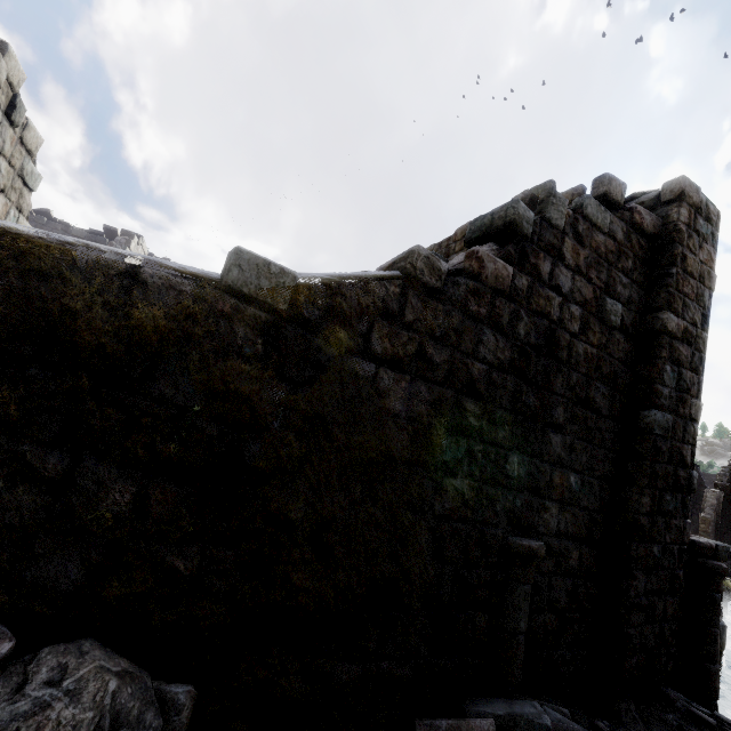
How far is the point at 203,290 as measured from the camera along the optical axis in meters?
2.71

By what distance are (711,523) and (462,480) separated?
33005 mm

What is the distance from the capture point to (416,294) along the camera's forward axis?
3.60 metres

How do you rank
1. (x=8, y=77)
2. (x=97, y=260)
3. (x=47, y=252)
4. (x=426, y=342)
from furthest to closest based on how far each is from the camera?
(x=8, y=77) > (x=426, y=342) > (x=97, y=260) > (x=47, y=252)

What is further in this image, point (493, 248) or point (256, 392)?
point (493, 248)

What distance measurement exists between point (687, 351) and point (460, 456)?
14.1 ft

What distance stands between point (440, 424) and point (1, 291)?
11.1 feet

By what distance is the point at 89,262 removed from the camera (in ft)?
7.77

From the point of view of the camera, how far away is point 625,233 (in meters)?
5.35

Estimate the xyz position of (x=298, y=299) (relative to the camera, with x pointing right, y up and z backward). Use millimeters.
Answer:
(-558, 549, -3055)

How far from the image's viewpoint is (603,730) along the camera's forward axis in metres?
3.76

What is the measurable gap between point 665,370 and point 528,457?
2.68 m

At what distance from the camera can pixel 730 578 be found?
24594 mm

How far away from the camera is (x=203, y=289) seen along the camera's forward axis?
2.68 metres

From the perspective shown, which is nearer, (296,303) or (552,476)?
(296,303)

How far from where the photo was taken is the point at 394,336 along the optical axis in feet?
11.3

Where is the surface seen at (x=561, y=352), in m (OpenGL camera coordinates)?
(2.47, 0.17, -4.61)

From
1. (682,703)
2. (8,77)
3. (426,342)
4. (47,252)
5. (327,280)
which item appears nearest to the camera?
(47,252)

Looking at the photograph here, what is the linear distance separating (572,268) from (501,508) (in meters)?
3.18

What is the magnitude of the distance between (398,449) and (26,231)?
122 inches

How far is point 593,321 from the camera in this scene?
4.93 meters

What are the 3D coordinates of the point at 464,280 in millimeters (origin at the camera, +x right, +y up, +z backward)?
(1064, 916, -3936)

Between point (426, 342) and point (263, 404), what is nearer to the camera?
point (263, 404)
